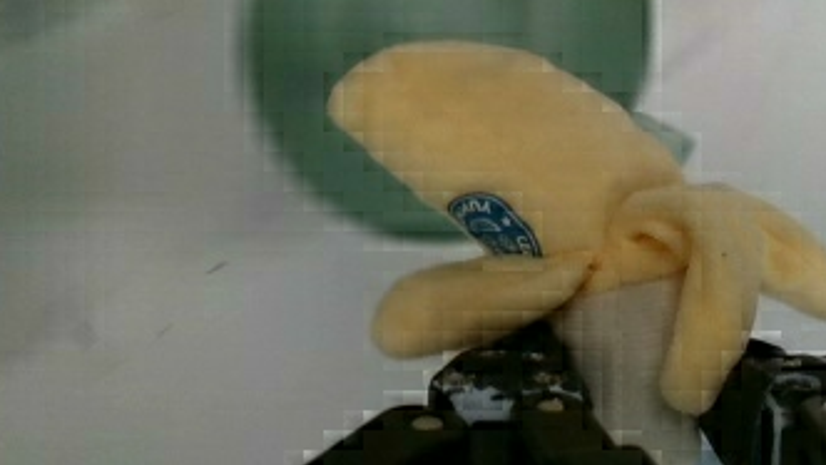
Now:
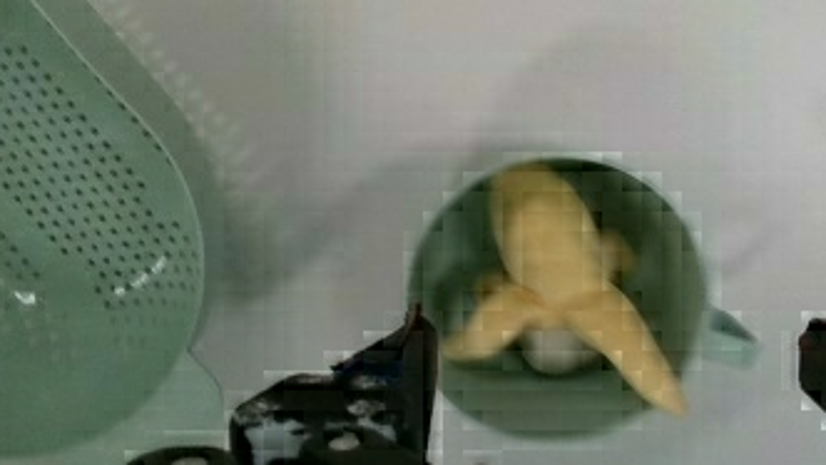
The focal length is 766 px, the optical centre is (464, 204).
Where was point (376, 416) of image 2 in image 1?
on the gripper
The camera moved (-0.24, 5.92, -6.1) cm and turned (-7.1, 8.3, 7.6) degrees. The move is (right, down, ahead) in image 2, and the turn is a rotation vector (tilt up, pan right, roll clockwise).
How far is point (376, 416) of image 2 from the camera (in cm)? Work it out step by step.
In image 1: it moves with the camera, so can't triangulate
Depth by eye ~ 11.1 cm
